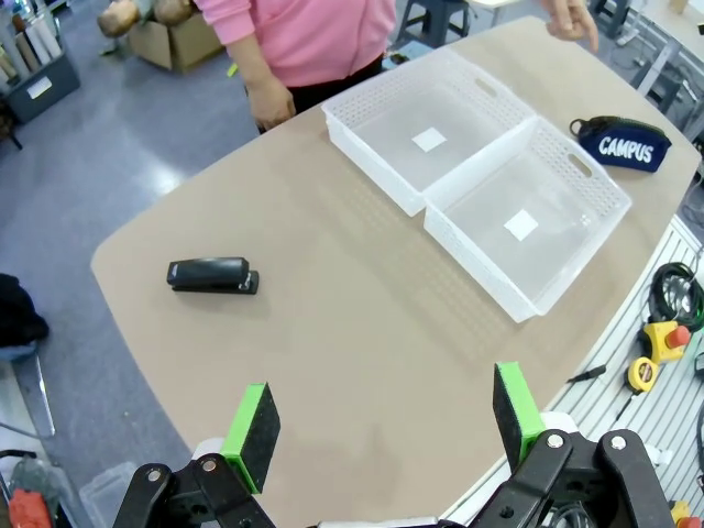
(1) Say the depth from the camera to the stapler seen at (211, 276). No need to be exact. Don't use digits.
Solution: Forty-eight centimetres
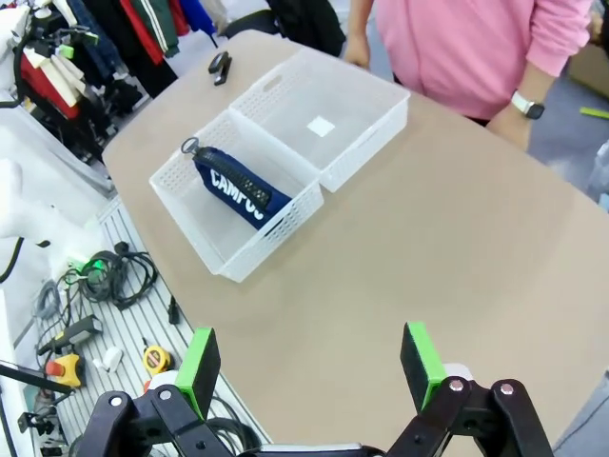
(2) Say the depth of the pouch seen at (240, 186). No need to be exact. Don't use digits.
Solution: Fifty-two centimetres
